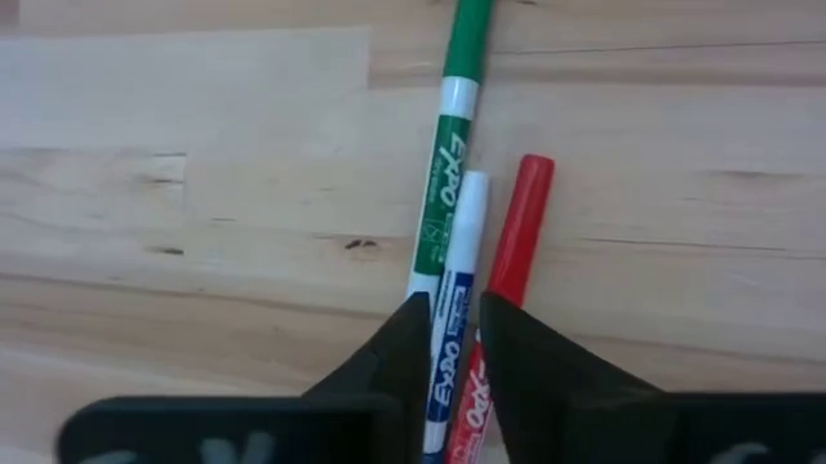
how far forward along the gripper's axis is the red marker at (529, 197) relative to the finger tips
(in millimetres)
24 millimetres more.
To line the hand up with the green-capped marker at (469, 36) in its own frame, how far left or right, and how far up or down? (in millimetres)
It's 6 millimetres right and 67 millimetres up in the gripper's frame.
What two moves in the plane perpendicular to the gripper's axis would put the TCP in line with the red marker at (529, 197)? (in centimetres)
The alignment correction needed for the red marker at (529, 197) in gripper coordinates is 2.3 centimetres right and 2.2 centimetres up.
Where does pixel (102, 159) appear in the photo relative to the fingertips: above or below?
Pixel (102, 159) appears above the fingertips in the photo.
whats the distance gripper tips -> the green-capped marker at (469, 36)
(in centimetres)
That's about 8.0 centimetres.
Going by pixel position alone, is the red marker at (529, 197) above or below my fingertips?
The red marker at (529, 197) appears above the fingertips in the photo.
